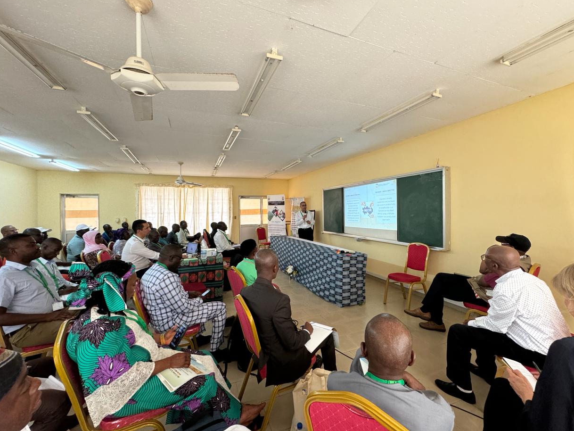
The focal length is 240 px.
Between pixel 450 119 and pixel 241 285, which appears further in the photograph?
pixel 450 119

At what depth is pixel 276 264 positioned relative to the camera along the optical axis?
185 cm

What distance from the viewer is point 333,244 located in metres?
6.80

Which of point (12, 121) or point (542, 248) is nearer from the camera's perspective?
point (542, 248)

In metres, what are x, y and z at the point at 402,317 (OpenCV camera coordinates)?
(1.56, 1.37, 3.22)

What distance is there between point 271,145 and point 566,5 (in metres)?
3.81

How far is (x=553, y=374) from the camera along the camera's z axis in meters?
0.87

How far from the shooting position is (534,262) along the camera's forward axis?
273 centimetres

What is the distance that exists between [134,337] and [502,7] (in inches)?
115

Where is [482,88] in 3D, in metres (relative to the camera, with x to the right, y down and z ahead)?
(2.07, -1.34, 2.48)

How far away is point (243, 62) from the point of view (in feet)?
6.71

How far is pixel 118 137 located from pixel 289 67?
11.8ft

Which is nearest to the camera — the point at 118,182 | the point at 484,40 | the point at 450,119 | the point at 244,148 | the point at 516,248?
the point at 484,40

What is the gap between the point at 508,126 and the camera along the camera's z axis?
2.91 metres

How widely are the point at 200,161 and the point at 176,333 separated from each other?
4.87 m

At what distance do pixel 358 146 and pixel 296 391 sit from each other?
433cm

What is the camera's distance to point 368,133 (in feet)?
12.9

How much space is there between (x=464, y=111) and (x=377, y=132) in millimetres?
1176

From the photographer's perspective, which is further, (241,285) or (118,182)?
(118,182)

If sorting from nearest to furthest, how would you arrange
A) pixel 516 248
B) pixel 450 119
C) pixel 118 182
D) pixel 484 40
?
pixel 484 40, pixel 516 248, pixel 450 119, pixel 118 182

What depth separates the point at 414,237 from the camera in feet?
13.7

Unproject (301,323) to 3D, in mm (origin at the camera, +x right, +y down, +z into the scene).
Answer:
(194, 1369, 3075)

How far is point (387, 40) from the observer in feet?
5.74
